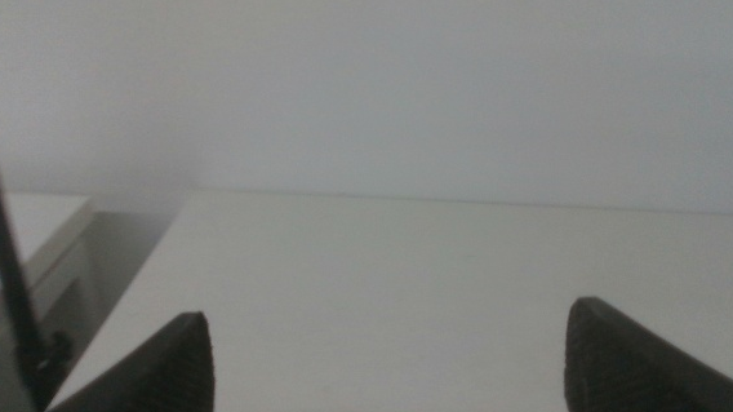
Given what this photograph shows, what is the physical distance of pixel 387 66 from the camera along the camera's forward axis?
23.44 inches

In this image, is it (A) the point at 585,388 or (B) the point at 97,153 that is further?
(B) the point at 97,153

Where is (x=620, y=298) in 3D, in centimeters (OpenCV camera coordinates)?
(21.9, 8.0, 50.5)

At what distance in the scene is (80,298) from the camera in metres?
0.649

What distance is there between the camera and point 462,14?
0.569 meters

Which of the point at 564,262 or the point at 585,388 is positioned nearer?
the point at 585,388

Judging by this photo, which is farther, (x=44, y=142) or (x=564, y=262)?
(x=44, y=142)

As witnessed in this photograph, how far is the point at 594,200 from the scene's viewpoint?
2.172 ft

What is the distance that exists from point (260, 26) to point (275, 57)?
33 mm

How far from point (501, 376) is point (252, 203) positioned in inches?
13.89

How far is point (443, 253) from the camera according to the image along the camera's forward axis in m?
0.567

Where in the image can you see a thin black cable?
[0,251]

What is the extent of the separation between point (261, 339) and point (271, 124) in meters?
0.265

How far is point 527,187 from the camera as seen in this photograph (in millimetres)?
657

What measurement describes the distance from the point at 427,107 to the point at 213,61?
22.6 cm

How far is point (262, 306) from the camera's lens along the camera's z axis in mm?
482

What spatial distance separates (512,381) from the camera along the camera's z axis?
41.1 centimetres

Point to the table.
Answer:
[26, 243]

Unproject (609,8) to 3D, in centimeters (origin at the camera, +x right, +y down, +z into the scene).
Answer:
(23.5, -19.1, 56.2)
